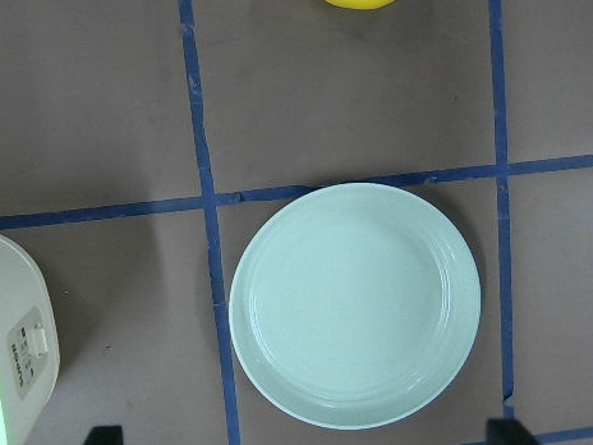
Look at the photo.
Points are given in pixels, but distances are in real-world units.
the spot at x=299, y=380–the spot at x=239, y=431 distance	7.0 cm.
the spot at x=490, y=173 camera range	49.1 cm.
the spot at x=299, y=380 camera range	49.0 cm.
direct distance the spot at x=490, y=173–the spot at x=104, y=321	33.6 cm.
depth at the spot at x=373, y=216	47.3 cm.
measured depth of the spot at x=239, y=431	50.1 cm.
